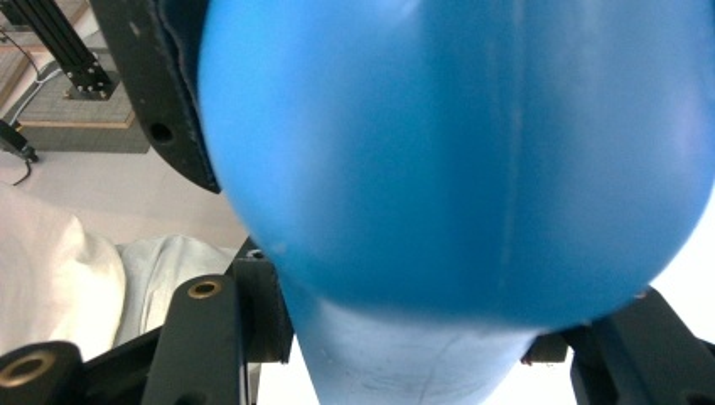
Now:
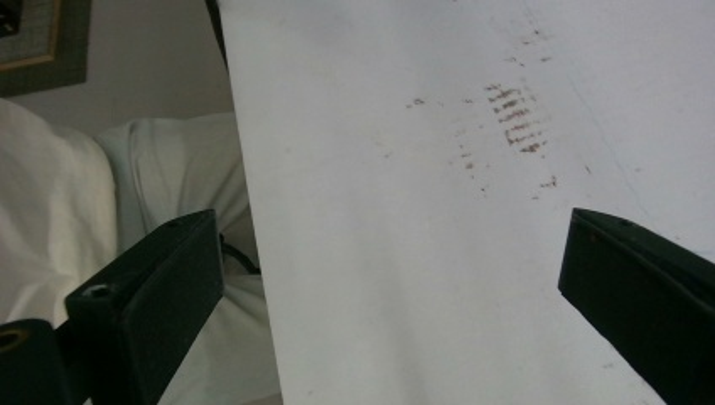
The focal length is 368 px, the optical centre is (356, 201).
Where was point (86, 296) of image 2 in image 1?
on the gripper
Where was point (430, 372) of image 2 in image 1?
out of view
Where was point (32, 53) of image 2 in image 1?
[113, 119]
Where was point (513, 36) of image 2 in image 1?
hidden
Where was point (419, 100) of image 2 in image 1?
hidden
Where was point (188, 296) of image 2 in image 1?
on the gripper
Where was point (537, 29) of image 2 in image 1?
hidden
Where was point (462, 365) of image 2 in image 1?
out of view
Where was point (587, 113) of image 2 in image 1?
out of view
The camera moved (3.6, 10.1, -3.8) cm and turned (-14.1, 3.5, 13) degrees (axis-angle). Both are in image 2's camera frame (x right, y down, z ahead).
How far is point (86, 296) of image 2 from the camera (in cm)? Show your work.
In image 1: it moves with the camera, so can't triangulate
Estimated depth ≈ 5.9 cm
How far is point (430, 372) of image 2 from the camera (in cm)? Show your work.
In image 1: out of view, so can't triangulate
Estimated depth ≈ 25.3 cm
